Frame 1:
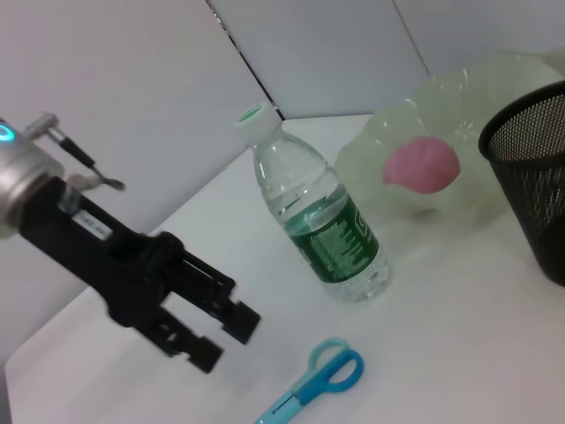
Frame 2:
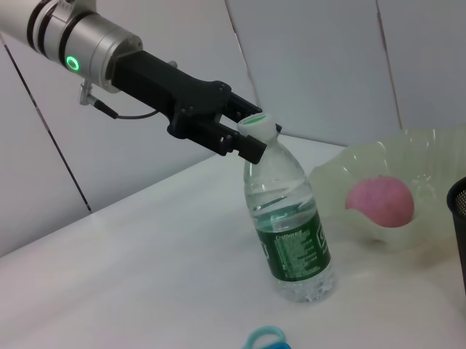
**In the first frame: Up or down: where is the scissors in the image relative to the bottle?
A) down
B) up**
A

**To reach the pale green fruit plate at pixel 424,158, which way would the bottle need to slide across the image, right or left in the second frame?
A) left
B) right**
B

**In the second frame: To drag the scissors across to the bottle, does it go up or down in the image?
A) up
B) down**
A

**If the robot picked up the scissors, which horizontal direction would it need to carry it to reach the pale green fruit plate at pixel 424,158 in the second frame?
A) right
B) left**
A

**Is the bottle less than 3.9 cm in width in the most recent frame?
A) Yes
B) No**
B

